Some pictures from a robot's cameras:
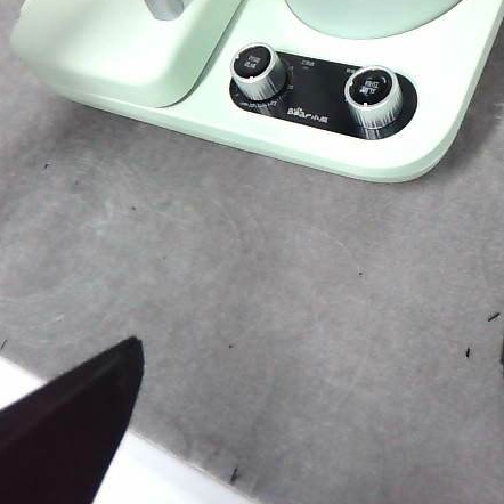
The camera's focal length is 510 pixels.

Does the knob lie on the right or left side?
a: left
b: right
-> b: right
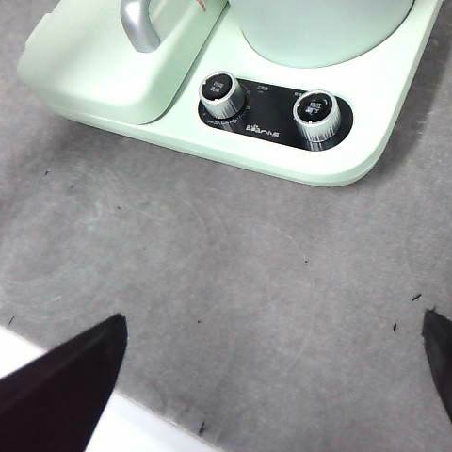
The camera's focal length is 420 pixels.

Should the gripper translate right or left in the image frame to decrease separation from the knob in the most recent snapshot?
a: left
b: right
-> b: right
